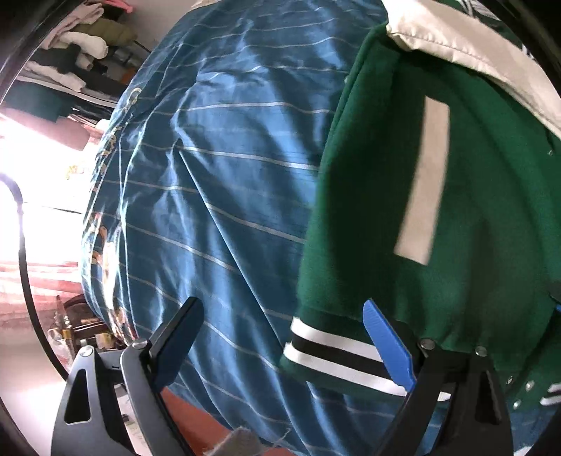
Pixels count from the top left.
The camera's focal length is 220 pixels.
Operator: If you stretched a string from the point at (317, 296) straight to the cream pocket strip seen at (422, 186), how long would it be in mm? Roughly is fine. Spell it out.
Robot: One hundred twenty-two millimetres
Operator: So how far is the point at (309, 339) from the point at (460, 218) in mm? Roughly is fine. Spell it out.
Robot: One hundred fifty-five millimetres
Operator: I'm trying to figure out if the point at (281, 353) or the point at (309, 339) is closer to the camera. Which?
Robot: The point at (309, 339)
Operator: Any idea how far the point at (281, 353) is from the point at (142, 324) in mm? Roughly is fine. Spell it out.
Robot: Two hundred nine millimetres
Operator: Please tell me whether the point at (317, 296) or the point at (186, 146) is farther from the camera.
Robot: The point at (186, 146)
